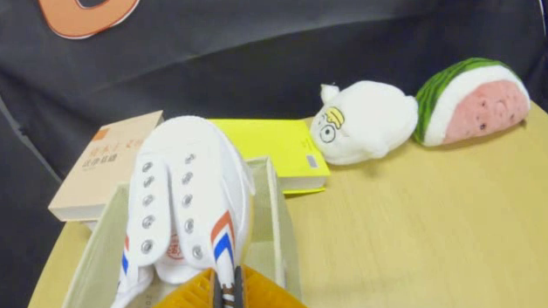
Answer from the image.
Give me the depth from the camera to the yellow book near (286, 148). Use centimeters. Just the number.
46.7
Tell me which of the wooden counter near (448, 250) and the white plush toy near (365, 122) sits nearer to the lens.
wooden counter
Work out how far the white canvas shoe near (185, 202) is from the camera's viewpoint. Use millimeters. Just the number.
159
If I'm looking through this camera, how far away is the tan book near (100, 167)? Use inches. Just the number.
16.1
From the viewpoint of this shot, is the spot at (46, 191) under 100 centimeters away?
yes
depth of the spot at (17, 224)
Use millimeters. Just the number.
507
